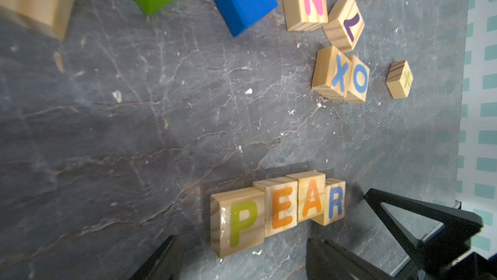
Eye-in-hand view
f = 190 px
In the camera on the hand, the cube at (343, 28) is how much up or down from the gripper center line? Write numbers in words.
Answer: Ten centimetres up.
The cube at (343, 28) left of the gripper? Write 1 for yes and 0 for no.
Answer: 0
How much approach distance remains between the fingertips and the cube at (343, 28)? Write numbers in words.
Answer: Eleven centimetres.
